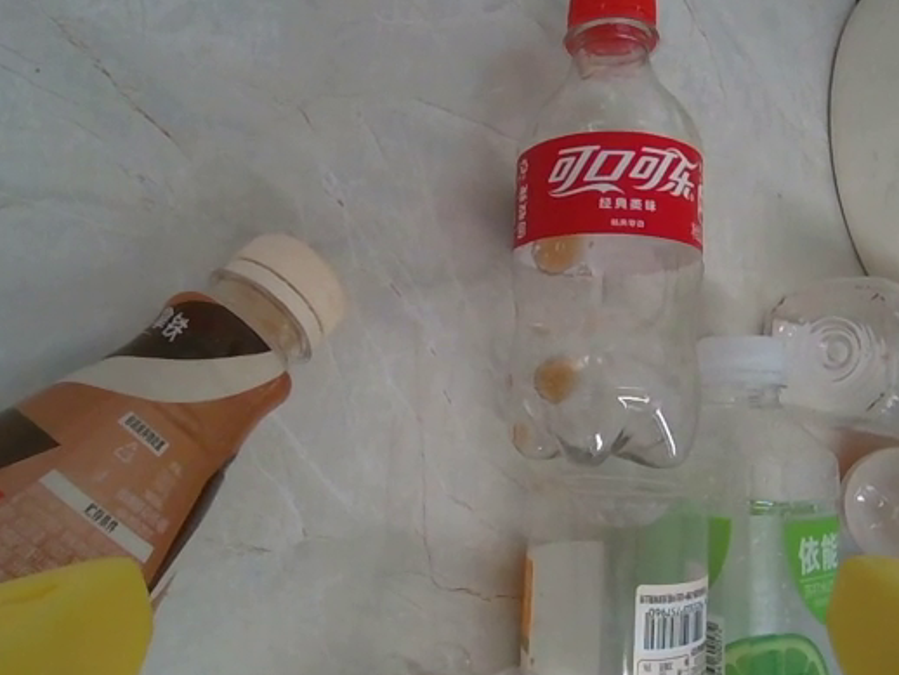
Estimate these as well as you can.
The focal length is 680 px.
After spinning the image half a turn, is the brown bottle at [94, 438] on the right-hand side? Answer in JSON. -> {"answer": "yes"}
If a strip of tape covers one side edge of the picture far enough to hide the red-labelled bottle at [608, 264] but not the brown bottle at [94, 438], which edge is it on: left or right? Answer in JSON. -> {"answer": "right"}
If the red-labelled bottle at [608, 264] were picked up and set down right beside the brown bottle at [94, 438], would it have moved mostly toward the camera or away from the camera? Answer in JSON. -> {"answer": "toward the camera"}
If depth is the z coordinate along the optical axis, pointing away from the lens, is the depth of the brown bottle at [94, 438] lower than that of the red-labelled bottle at [608, 264]? Answer in JSON. -> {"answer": "yes"}
Is less or more of the red-labelled bottle at [608, 264] found on the photo's left half than on its right half? Answer in JSON. -> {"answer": "less"}
